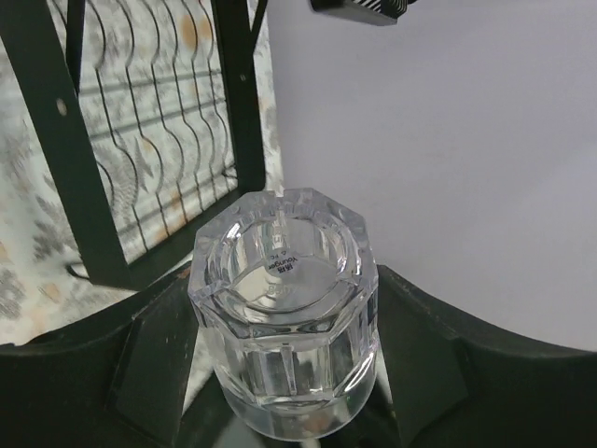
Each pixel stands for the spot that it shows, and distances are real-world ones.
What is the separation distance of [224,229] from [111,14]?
32.4 cm

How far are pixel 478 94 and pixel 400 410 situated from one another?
666mm

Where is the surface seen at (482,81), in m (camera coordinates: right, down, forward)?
(0.331, -0.251, 0.625)

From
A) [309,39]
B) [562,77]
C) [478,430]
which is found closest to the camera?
[478,430]

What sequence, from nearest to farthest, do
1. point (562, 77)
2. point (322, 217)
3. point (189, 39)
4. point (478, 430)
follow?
point (478, 430) < point (322, 217) < point (189, 39) < point (562, 77)

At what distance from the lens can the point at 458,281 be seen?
2.600 feet

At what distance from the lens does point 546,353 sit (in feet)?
0.20

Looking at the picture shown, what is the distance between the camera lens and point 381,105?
69.4 cm

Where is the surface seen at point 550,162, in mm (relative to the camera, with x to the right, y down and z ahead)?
(458, -114, 638)

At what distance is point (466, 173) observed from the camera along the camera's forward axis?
694 mm

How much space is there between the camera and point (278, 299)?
124mm

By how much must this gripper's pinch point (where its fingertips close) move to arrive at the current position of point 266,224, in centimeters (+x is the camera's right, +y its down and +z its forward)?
(-0.8, -1.9, -0.9)

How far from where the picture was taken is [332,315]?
0.12 meters

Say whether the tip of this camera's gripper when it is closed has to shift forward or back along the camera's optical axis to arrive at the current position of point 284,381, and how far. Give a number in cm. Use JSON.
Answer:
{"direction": "back", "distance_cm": 2.6}

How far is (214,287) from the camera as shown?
122 mm

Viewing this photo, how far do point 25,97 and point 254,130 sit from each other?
29.2cm

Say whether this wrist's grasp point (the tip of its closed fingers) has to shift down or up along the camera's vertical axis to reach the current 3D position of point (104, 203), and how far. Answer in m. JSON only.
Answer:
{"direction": "up", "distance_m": 0.036}

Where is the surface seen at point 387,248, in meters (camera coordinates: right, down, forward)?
(0.215, 0.048, 0.817)

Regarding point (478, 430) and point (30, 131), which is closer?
point (478, 430)

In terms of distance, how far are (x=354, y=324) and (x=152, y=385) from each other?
6.3cm

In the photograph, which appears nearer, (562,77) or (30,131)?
(30,131)

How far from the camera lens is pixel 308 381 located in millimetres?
125

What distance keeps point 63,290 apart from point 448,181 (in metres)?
0.66

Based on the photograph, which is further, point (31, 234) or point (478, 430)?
point (31, 234)

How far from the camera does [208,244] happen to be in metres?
0.13

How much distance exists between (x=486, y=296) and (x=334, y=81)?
1.814 ft

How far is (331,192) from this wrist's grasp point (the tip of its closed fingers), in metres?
0.67
